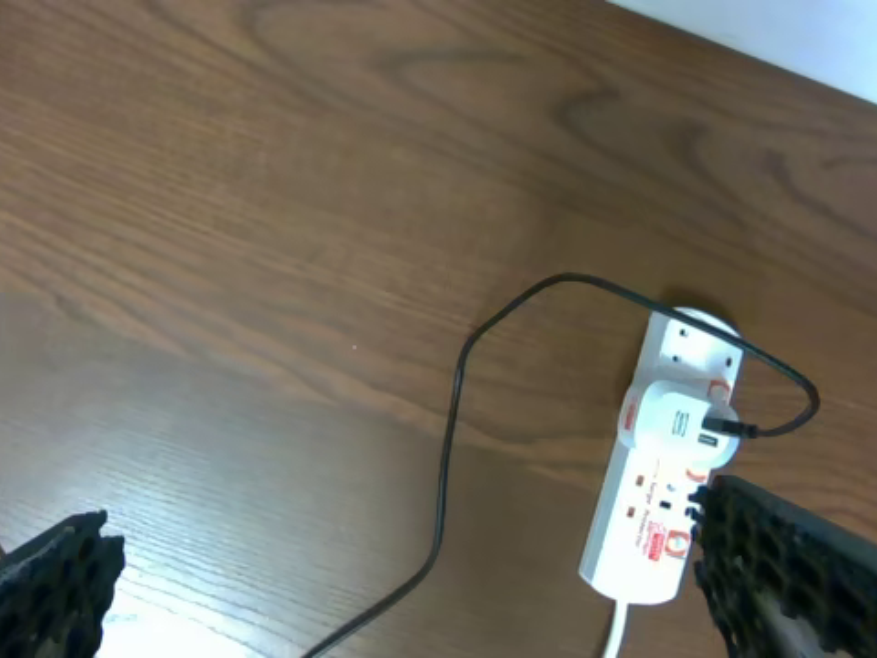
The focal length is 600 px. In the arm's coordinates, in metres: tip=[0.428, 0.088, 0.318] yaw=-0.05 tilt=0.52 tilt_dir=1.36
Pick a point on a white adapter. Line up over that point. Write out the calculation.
White adapter: at (667, 450)
Going straight down, the gripper lands at: (339, 414)
Gap right in the image ≈ 0.207 m
Gap up in the image ≈ -0.019 m
Image right, in the arm's axes = (cos(yaw), sin(yaw)) = (cos(-0.05), sin(-0.05)) = (0.999, -0.050)
Image up, in the arm's axes = (-sin(yaw), cos(yaw)) = (0.050, 0.999)
Move = gap right · image right + gap up · image up = 0.207 · (0.999, -0.050) + (-0.019) · (0.050, 0.999) = (0.206, -0.029) m
New position = tip + move = (0.428, 0.088) + (0.206, -0.029) = (0.634, 0.059) m
Distance to move = √(0.206² + (-0.029)²) = 0.208 m
Already lined up (within 0.02 m)? 0.208 ≥ 0.02, so no
